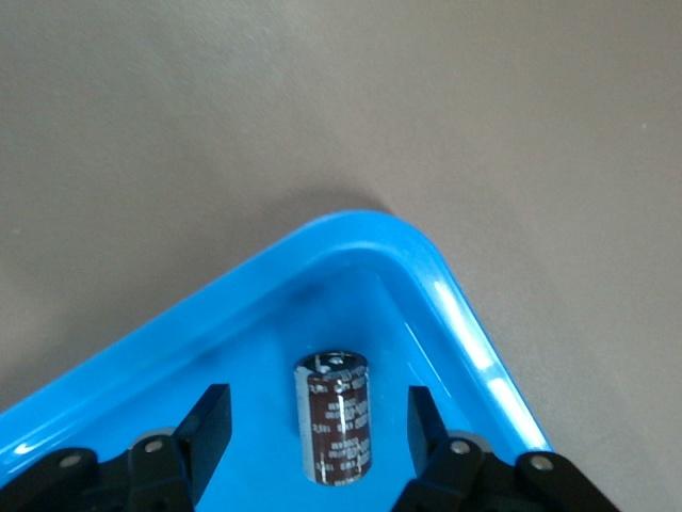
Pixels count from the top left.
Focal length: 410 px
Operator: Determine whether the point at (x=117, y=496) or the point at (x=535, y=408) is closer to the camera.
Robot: The point at (x=117, y=496)
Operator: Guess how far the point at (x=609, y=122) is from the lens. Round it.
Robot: Approximately 17 centimetres
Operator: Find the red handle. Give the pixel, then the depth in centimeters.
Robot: This photo doesn't show any red handle.
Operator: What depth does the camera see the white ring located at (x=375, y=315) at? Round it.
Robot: I can't find the white ring in this picture.
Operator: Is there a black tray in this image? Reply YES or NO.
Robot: NO
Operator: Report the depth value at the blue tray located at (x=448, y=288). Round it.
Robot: Approximately 15 centimetres
